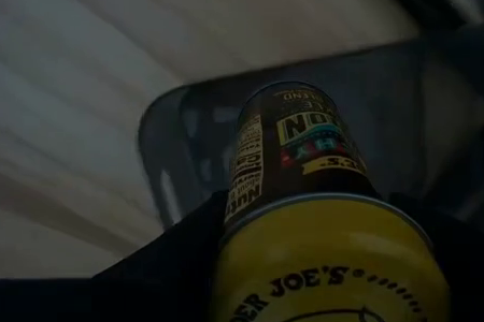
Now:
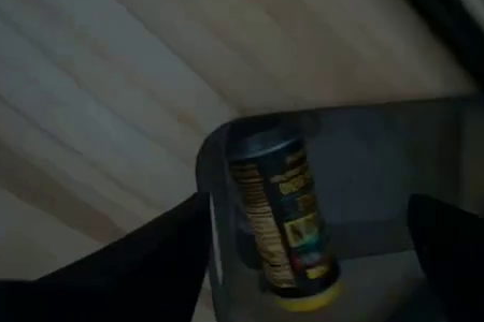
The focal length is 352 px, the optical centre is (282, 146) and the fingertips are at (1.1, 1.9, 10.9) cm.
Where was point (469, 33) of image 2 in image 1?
out of view
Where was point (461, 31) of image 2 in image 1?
out of view
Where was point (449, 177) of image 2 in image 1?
[408, 128]
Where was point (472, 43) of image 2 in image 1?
out of view
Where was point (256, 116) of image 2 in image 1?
[206, 81]
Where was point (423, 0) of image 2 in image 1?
out of view
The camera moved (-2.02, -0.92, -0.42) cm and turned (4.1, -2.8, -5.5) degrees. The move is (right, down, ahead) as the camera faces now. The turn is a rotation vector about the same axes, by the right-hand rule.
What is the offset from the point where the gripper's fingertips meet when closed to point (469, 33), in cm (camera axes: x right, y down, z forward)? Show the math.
Same point in image 1: out of view, so can't triangulate
Estimated depth ≈ 23.5 cm
Right of the camera = (x - centre x) × depth / focal length = (469 - 282) × 23.5 / 352 = 12.5 cm
Down from the camera = (y - centre y) × depth / focal length = (33 - 146) × 23.5 / 352 = -7.5 cm
Offset = (right, down, depth) - fingertips = (12.5, -7.5, 23.5) - (1.1, 1.9, 10.9) = (11.4, -9.4, 12.6) cm
If I closed now, would that point be between the fingertips? no
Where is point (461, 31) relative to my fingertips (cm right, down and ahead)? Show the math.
Same point in image 1: out of view, so can't triangulate
Estimated depth ≈ 23.4 cm
Right of the camera = (x - centre x) × depth / focal length = (461 - 282) × 23.4 / 352 = 11.9 cm
Down from the camera = (y - centre y) × depth / focal length = (31 - 146) × 23.4 / 352 = -7.6 cm
Offset = (right, down, depth) - fingertips = (11.9, -7.6, 23.4) - (1.1, 1.9, 10.9) = (10.8, -9.5, 12.5) cm
If I closed now, would that point be between the fingertips? no
